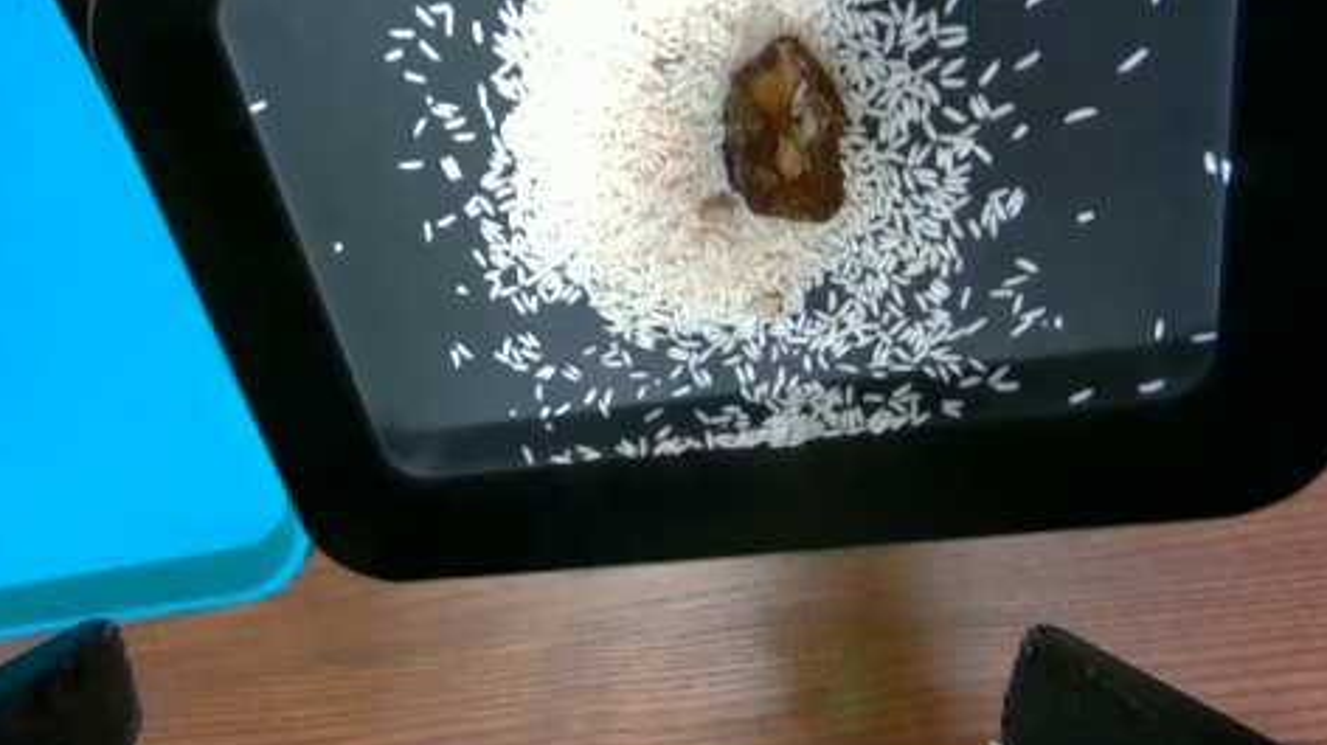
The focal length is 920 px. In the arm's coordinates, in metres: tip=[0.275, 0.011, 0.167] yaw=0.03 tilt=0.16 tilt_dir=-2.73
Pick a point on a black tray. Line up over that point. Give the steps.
Black tray: at (1201, 454)
Spot straight below the gripper: (667, 173)
Gap right in the picture ≈ 0.147 m
Gap up in the picture ≈ -0.064 m
Picture right, in the arm's axes = (cos(yaw), sin(yaw)) = (cos(0.03), sin(0.03)) = (1.000, 0.030)
Picture up, in the arm's axes = (-sin(yaw), cos(yaw)) = (-0.030, 1.000)
Move = gap right · picture right + gap up · picture up = 0.147 · (1.000, 0.030) + (-0.064) · (-0.030, 1.000) = (0.149, -0.060) m
Target = tip + move = (0.275, 0.011) + (0.149, -0.060) = (0.424, -0.049) m
Length of the move = √(0.149² + (-0.060)²) = 0.161 m
Lined up to begin with (within 0.02 m)? 0.161 ≥ 0.02, so no
